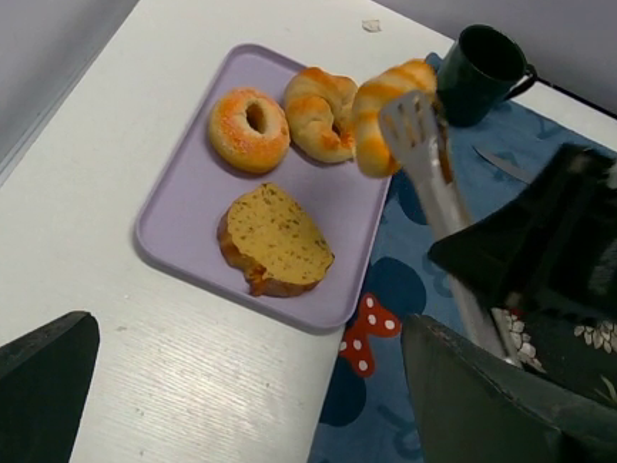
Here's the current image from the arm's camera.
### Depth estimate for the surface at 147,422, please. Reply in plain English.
Relative to the camera, the surface at 147,422 sits at a depth of 43.4 cm.

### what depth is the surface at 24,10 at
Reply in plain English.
Seen from the camera, the surface at 24,10 lies at a depth of 48.6 cm.

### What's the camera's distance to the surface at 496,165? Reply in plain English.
Looking through the camera, the surface at 496,165 is about 70.4 cm away.

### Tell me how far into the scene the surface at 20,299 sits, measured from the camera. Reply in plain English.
From the lens, the surface at 20,299 is about 44.8 cm away.

